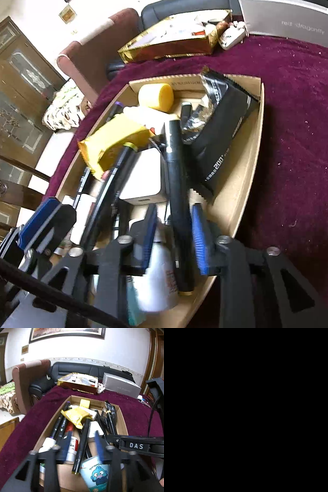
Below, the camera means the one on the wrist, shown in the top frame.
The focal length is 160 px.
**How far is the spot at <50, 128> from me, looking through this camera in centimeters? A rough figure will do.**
218 cm

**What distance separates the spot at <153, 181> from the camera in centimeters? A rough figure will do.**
15 cm

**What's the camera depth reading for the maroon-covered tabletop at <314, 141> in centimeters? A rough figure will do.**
12 cm

